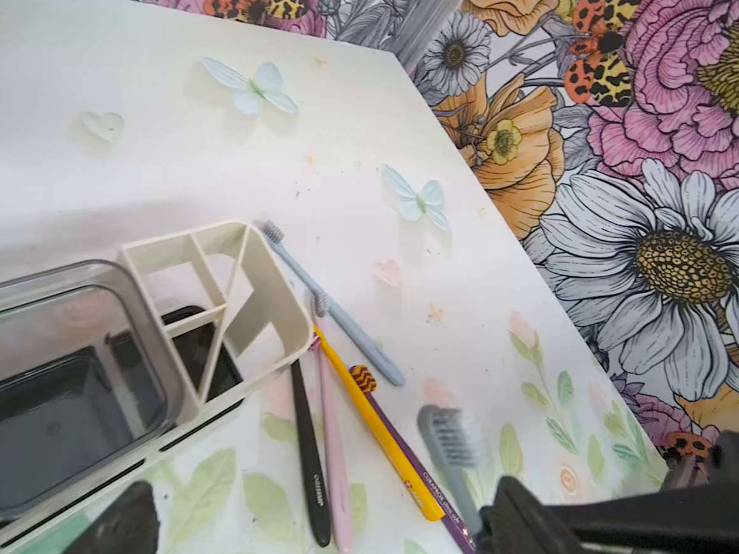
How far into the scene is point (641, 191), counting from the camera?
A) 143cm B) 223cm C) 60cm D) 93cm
C)

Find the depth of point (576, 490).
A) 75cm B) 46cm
B)

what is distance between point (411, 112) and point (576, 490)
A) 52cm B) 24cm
A)

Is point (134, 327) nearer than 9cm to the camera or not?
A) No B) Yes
A)

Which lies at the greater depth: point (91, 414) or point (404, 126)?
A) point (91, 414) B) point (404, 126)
B)

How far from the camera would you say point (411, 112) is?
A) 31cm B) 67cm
B)

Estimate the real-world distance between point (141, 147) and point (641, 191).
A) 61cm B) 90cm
A)

